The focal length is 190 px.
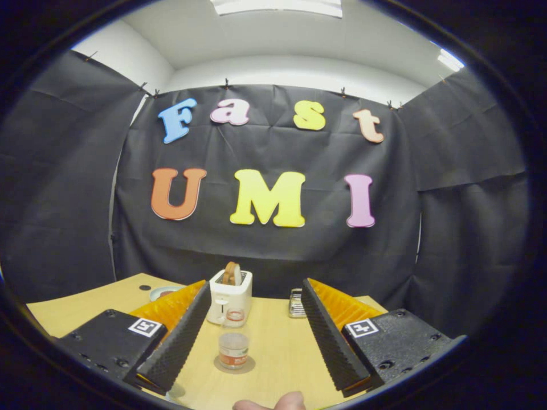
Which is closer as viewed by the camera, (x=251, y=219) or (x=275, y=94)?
(x=251, y=219)

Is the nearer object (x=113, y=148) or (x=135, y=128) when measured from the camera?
(x=113, y=148)

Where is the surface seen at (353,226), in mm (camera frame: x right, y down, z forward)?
(386, 113, 836)

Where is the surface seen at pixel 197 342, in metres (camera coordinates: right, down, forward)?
(-0.185, 0.406, 0.322)

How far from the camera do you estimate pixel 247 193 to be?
88.0cm

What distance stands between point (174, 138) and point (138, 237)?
2.334 ft

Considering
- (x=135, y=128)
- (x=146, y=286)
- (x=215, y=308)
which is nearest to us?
(x=215, y=308)

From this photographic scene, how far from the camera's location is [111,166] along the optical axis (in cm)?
82.3

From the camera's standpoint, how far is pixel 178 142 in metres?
0.967

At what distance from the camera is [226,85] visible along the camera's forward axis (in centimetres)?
108.2

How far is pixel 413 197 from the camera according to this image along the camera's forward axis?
0.863 metres

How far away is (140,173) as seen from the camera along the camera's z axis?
90.2cm

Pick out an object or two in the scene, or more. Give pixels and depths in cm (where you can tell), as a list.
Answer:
- small clear vessel (234, 348)
- white toaster (230, 298): 44.2 cm
- pale plate (164, 292)
- wooden table (279, 353)

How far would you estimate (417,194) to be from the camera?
867 millimetres

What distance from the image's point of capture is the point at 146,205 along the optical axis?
0.870 metres

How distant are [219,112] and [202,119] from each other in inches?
4.56

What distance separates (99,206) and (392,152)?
69.51 inches

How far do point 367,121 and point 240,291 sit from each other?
1.255m
